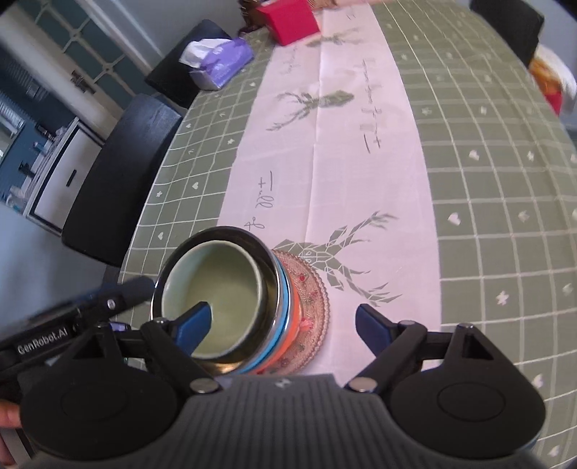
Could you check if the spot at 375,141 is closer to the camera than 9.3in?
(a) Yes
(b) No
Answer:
(b)
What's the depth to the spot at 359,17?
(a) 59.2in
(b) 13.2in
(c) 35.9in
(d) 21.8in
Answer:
(d)
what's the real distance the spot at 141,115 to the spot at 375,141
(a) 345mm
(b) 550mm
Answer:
(b)
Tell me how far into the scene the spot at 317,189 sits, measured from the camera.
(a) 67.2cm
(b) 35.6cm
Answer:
(b)
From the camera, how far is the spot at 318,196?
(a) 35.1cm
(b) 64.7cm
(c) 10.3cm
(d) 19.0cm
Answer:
(a)
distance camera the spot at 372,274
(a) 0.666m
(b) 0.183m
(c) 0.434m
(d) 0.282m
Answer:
(d)
